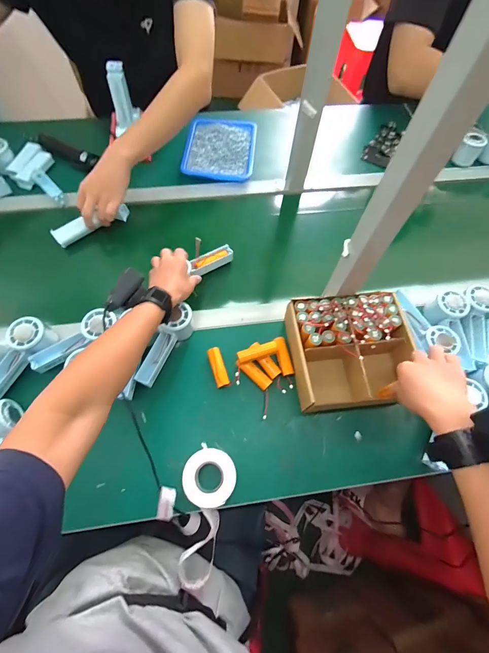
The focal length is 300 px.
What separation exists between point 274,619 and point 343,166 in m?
1.81

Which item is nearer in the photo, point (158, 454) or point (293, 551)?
point (158, 454)

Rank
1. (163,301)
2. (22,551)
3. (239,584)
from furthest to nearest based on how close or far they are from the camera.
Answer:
(239,584)
(163,301)
(22,551)

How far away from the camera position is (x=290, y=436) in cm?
49.1

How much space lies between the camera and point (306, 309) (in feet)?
1.68

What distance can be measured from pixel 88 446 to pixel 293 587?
144.1 centimetres

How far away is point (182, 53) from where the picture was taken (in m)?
0.63

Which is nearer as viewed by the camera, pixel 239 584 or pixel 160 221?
pixel 239 584

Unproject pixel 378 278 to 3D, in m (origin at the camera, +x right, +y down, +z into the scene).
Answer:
(0.840, -0.301, 1.861)

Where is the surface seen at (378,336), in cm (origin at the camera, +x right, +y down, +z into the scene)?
(22.4, 1.7, 49.6)

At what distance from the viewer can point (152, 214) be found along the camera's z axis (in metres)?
0.80

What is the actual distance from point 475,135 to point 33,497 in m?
1.09

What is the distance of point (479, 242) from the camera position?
160.7 cm

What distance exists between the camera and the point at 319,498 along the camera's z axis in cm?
111.1

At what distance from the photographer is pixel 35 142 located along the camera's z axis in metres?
0.75

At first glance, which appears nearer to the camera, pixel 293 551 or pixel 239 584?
pixel 239 584

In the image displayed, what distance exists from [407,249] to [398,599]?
1608 millimetres

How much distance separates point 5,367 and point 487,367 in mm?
809

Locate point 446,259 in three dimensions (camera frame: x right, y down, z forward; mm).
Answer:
(1162, -386, 1702)

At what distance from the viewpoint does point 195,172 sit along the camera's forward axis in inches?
28.75

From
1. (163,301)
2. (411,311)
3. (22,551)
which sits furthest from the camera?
(411,311)

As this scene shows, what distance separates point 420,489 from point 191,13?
115.2 centimetres

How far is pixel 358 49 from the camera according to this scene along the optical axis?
1.52m
